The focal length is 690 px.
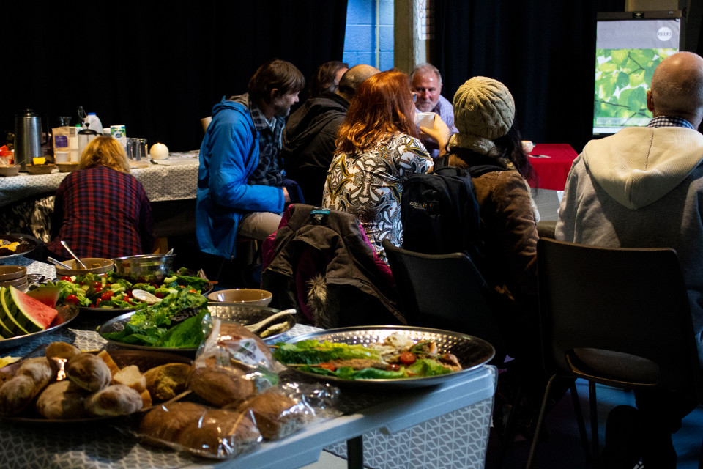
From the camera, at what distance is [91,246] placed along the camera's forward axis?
3223mm

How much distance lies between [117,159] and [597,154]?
232cm

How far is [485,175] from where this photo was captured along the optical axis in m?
2.14

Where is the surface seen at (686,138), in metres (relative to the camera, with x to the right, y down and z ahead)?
(0.90, -0.26, 1.86)

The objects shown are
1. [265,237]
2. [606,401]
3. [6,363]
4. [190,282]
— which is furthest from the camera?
[265,237]

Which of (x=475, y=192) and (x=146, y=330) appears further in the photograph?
(x=475, y=192)

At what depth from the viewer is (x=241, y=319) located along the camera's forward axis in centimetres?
140

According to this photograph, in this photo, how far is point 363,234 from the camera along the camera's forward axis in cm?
228

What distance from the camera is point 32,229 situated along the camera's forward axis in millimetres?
3727

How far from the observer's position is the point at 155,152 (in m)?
4.44

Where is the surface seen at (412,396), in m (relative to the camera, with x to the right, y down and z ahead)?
(0.09, 0.25, 1.06)

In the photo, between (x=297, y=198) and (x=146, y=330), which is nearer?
(x=146, y=330)

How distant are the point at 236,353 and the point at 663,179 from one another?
130 centimetres

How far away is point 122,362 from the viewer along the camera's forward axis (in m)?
1.11

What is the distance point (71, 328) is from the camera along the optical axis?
1.50m

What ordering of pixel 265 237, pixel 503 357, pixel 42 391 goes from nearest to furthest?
pixel 42 391
pixel 503 357
pixel 265 237

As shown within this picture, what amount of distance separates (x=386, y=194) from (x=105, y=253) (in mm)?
1453

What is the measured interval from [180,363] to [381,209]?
1.65m

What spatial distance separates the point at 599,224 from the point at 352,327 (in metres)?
1.00

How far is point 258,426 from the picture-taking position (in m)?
0.92

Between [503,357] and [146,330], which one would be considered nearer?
[146,330]

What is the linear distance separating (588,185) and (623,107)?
514 cm

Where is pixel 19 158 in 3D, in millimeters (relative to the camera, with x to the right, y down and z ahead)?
(-1839, -420, 3834)
